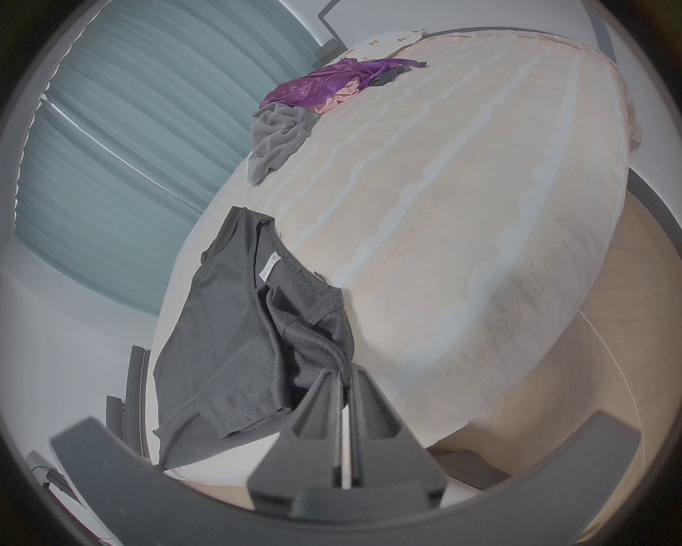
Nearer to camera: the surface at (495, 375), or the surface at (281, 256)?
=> surface at (495, 375)
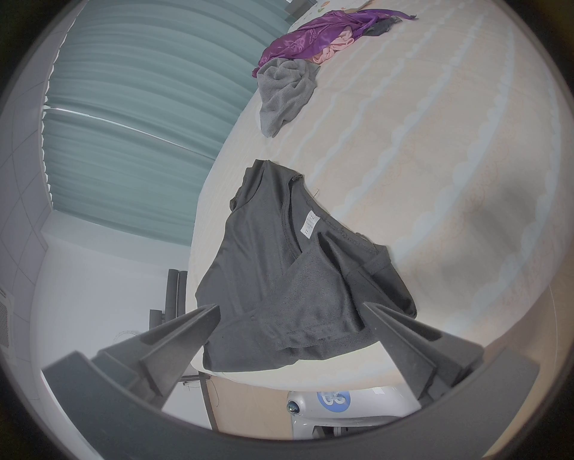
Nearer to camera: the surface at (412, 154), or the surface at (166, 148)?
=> surface at (412, 154)
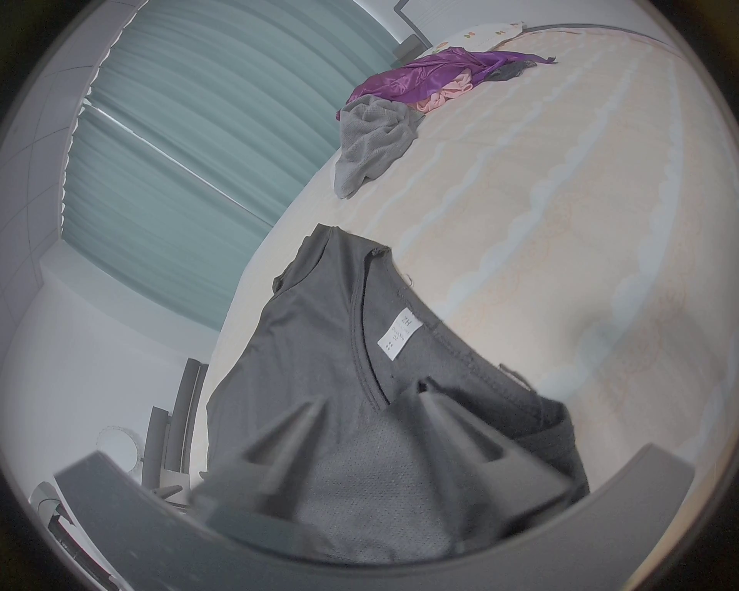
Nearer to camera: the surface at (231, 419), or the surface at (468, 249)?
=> surface at (468, 249)
